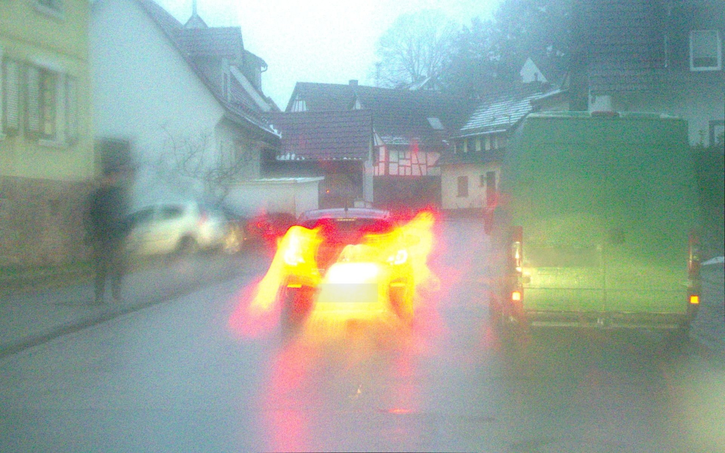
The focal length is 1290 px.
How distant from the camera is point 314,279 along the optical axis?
48.4ft

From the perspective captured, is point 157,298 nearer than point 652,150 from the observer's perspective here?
No

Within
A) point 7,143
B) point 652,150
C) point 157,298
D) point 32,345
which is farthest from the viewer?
point 7,143

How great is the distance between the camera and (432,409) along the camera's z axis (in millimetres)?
9758

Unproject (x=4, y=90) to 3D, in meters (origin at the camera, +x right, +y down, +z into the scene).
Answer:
(-6.98, -2.56, 25.40)

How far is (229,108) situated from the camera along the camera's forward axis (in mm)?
46825

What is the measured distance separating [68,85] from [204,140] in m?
18.6

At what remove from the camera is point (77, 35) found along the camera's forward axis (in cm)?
2869

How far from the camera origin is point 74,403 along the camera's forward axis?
9875mm

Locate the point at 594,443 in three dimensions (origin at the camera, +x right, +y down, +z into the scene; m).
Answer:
(1.52, 1.43, 8.39)

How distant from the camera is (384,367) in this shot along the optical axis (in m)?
12.1

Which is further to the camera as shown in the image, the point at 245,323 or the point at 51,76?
the point at 51,76

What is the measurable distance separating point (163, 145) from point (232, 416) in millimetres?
38336

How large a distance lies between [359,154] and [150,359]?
46.3 meters

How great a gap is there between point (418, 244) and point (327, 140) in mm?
45115

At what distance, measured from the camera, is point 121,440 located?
829 cm

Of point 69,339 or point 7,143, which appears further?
point 7,143

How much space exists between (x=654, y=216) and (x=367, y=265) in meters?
3.46

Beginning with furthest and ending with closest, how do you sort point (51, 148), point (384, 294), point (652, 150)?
point (51, 148) → point (384, 294) → point (652, 150)

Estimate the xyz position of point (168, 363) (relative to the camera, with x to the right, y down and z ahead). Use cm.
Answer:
(-182, 134, 1234)

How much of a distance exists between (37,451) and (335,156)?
168 feet

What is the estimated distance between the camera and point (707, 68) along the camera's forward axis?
35.5 metres

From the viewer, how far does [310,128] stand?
6047cm
